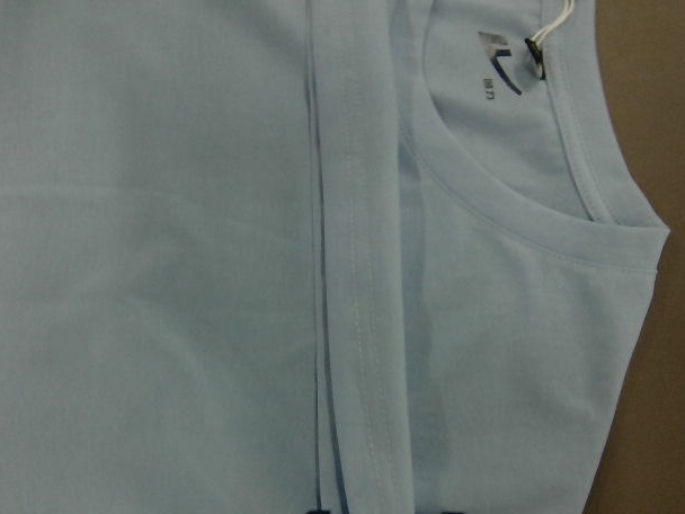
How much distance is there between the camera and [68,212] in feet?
0.785

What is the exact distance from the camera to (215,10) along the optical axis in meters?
0.259

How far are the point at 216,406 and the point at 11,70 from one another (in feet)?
0.645

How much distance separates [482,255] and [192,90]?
0.156 metres

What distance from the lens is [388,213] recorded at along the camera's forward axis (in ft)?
0.746

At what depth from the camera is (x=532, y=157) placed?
23.2cm

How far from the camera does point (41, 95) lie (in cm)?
25.5

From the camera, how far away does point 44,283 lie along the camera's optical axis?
0.761ft

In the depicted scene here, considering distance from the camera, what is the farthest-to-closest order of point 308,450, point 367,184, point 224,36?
point 224,36 > point 367,184 > point 308,450

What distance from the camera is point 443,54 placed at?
0.805ft

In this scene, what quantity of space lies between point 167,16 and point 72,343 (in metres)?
0.164

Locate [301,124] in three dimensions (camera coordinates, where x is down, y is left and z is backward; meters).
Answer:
(-0.062, 0.019, -0.243)

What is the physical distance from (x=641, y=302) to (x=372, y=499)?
0.135 metres

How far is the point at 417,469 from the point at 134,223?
0.162 m

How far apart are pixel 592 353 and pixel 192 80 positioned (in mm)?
217

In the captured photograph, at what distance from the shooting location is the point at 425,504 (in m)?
0.203

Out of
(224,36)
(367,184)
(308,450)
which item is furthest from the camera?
(224,36)

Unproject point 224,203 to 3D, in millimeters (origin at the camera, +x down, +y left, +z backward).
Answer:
(-24, 53, -236)

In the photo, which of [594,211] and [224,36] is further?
[224,36]

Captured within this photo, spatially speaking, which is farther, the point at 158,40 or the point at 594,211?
the point at 158,40

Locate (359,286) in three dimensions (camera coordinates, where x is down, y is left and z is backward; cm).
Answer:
(1.3, -0.7, -22.2)

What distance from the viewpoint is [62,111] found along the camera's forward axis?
9.91 inches

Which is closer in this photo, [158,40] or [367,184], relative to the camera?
[367,184]
